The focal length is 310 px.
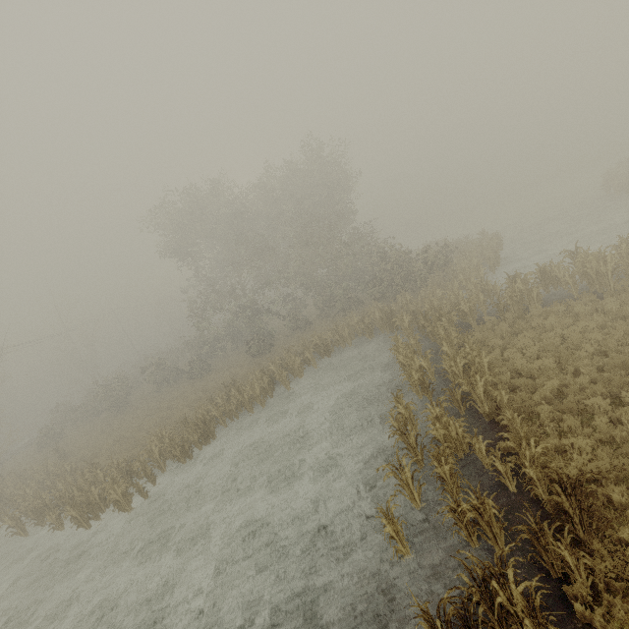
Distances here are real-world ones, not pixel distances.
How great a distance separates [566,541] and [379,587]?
3955 mm

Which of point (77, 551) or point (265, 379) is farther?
point (265, 379)

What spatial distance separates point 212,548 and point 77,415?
3384 cm

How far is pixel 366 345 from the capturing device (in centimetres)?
2095

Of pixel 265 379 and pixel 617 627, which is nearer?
pixel 617 627

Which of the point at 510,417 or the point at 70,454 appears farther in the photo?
the point at 70,454

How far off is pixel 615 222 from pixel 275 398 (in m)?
26.5

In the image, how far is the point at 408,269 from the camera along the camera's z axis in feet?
82.5

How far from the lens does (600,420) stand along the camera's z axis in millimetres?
8141

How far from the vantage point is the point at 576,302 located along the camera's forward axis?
43.9 feet

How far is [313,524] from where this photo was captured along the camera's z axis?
9414mm

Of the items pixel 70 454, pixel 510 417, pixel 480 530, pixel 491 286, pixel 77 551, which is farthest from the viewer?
pixel 70 454

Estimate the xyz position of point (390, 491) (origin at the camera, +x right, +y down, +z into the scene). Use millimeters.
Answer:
(2233, 5200, 9219)

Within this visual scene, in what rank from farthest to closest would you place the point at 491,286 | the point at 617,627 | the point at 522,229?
the point at 522,229 → the point at 491,286 → the point at 617,627

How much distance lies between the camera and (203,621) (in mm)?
8117

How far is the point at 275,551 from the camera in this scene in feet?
29.9

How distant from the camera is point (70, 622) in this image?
1005cm

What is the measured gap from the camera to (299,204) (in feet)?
89.3

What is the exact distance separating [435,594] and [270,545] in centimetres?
496

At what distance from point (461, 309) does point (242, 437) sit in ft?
43.6
